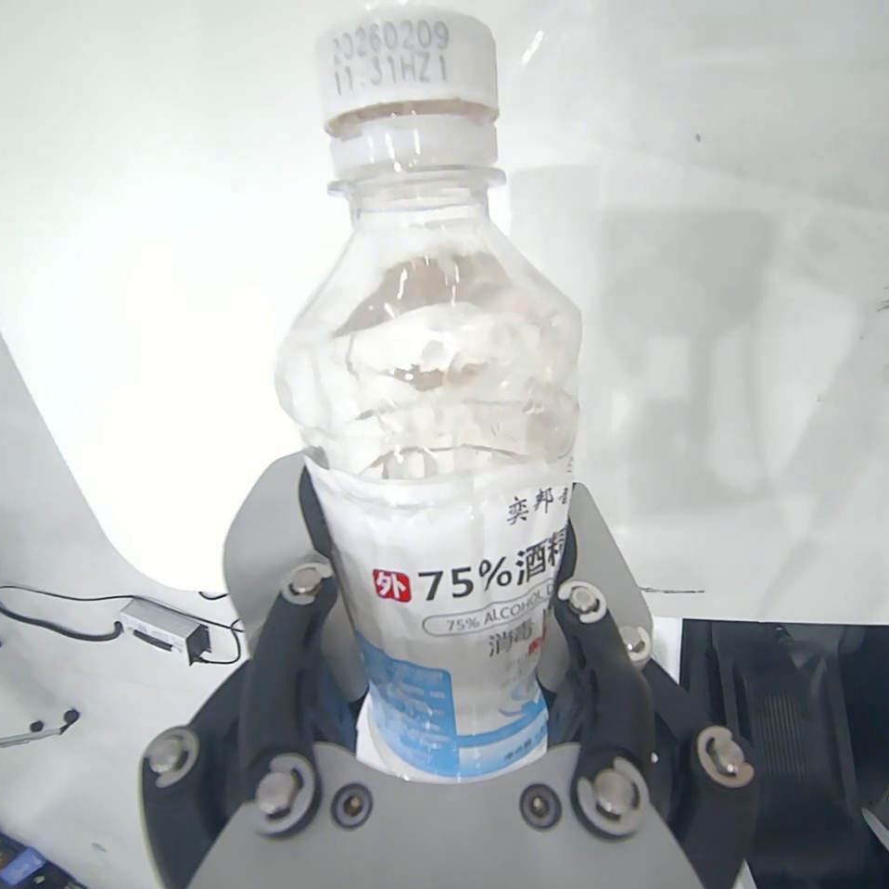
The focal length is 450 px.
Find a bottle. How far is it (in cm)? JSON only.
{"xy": [425, 375], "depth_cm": 7.4}
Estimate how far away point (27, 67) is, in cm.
12.7
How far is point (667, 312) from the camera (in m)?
0.13
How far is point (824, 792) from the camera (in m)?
0.56
